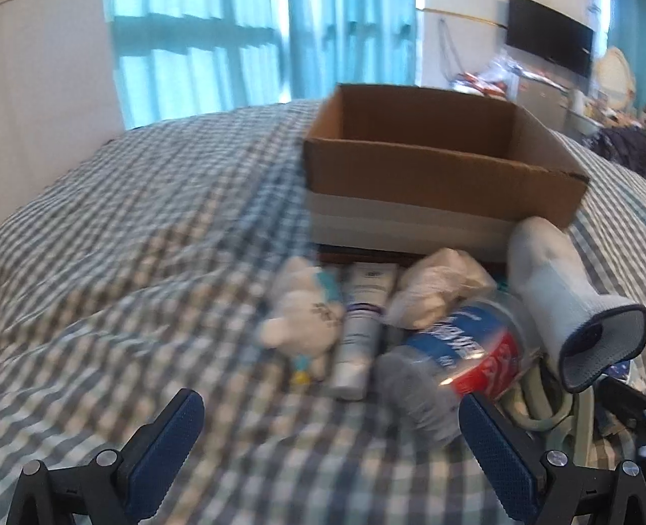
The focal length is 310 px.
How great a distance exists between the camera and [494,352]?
0.135 meters

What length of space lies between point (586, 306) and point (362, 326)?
13.5 cm

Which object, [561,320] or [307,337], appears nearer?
[561,320]

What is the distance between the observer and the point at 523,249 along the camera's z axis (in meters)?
0.171

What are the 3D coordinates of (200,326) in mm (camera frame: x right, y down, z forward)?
(-86, 43, 203)

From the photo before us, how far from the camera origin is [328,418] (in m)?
0.157

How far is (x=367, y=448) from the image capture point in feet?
0.456

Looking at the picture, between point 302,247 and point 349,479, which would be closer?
point 349,479

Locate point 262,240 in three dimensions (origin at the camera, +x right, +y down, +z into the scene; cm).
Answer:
(-5.3, -2.0, 27.3)

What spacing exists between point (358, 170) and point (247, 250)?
120 millimetres

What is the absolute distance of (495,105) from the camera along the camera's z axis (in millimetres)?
292

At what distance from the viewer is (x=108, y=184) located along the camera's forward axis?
1.320 ft

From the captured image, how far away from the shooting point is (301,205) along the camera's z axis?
0.330 metres

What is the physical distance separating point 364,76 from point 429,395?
2.394m

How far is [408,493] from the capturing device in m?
0.112

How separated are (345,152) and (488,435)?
17.2cm

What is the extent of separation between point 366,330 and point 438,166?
116 millimetres

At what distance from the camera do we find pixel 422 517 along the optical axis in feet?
0.328

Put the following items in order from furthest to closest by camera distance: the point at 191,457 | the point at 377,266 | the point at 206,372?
the point at 377,266
the point at 206,372
the point at 191,457

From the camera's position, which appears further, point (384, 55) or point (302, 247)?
point (384, 55)

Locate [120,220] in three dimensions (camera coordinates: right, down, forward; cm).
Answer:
(-25.4, -6.1, 32.8)

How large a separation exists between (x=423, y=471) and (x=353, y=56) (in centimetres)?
241.9

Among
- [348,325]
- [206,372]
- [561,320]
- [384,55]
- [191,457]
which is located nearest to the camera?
[561,320]
